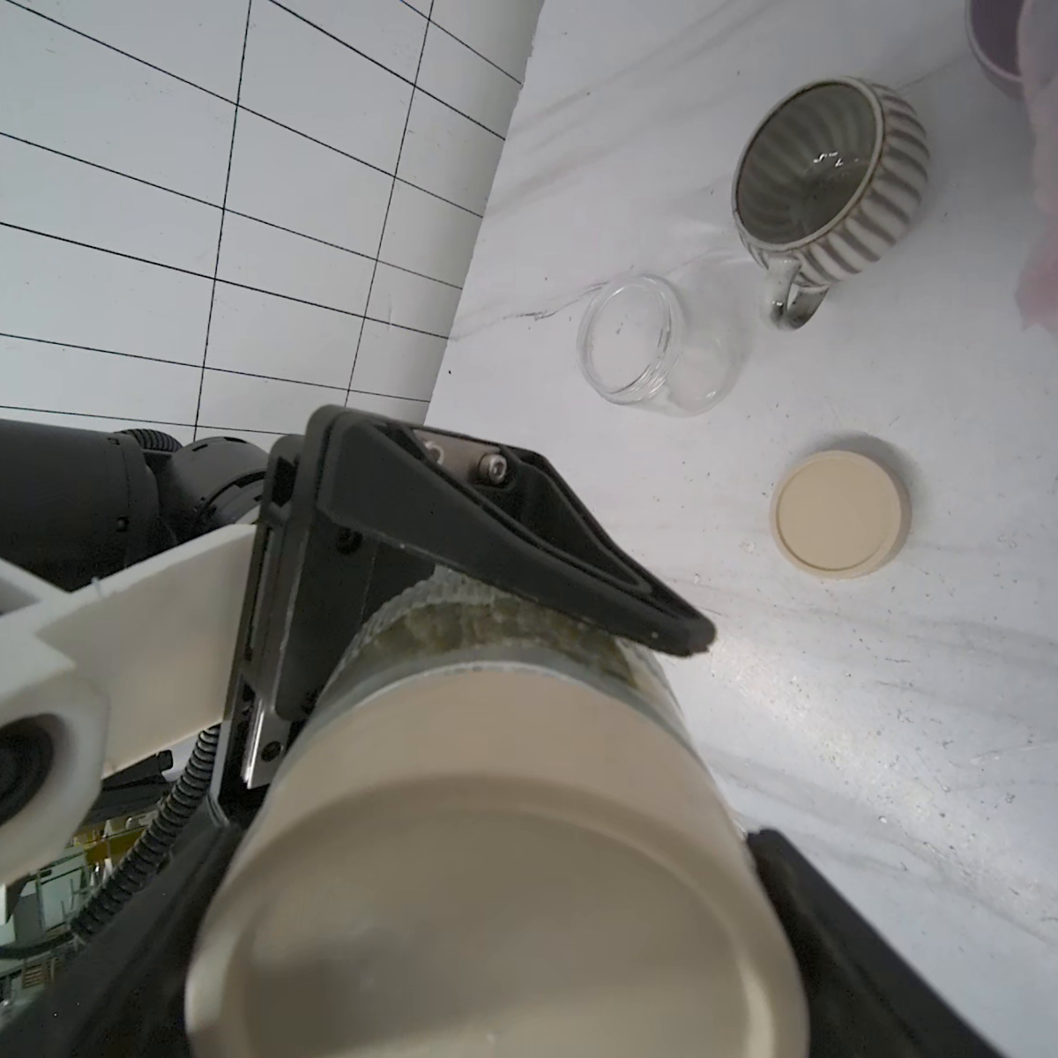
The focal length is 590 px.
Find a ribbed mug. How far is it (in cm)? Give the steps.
Pixel: (826, 180)
Edges: (763, 120), (881, 258)
Size in pixels = sqrt((881 - 763)**2 + (258 - 120)**2) = 182 px
True size ~ 10.8 cm
Depth = focal length * true size / size in pixels = 590 * 10.8 / 182 = 35.0 cm
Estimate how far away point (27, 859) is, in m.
0.100
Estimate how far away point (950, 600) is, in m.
0.356
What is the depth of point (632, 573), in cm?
12.7
